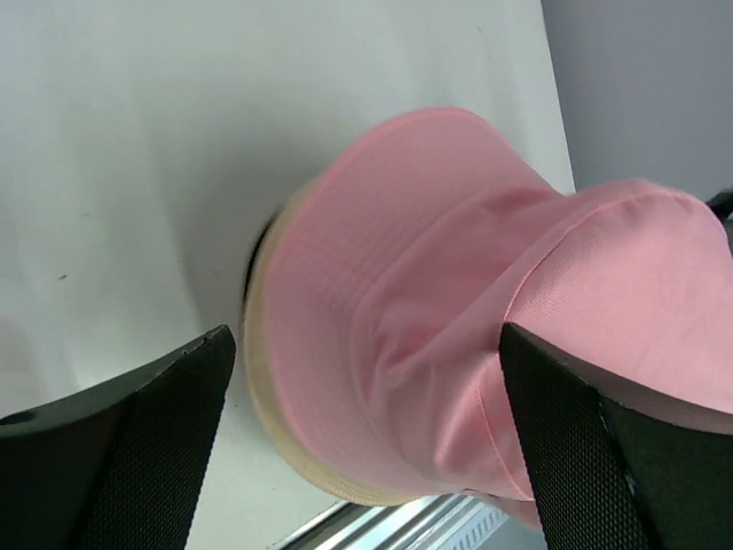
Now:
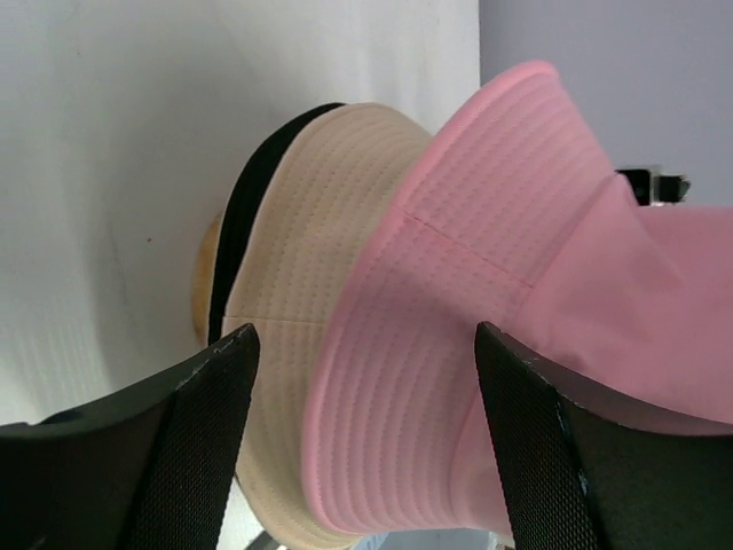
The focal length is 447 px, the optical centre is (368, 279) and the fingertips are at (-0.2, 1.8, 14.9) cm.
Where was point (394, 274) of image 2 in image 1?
[283, 282]
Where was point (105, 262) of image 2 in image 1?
[184, 289]
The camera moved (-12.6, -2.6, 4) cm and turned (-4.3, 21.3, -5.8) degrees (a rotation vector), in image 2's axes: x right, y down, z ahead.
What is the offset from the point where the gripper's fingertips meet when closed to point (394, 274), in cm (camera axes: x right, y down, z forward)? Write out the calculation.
In image 1: (283, 282)
Lens distortion: small
Corrected for the turn = (283, 282) rotated by (4.3, -21.3, 5.8) degrees = (90, 226)
Shift in x = 90 - 394 = -304 px
Pixels from centre = 90 - 368 = -278 px
Depth = (focal length * move right - pixels from centre * move ahead) / shift = (447 * (-12.6) - (-278) * 4) / (-304) = (-5632.2 - (-1112)) / (-304) = -4520.2 / (-304) = 14.9 cm
Right of the camera = (x - centre x) * depth / focal length = (394 - 368) * 14.9 / 447 = 0.9 cm
Down from the camera = (y - centre y) * depth / focal length = (274 - 279) * 14.9 / 447 = -0.2 cm
From the fingertips = (right, down, depth) - fingertips = (0.9, -0.2, 14.9) - (-0.2, 1.8, 14.9) = (1.1, -2.0, 0.0) cm
Between the fingers? maybe
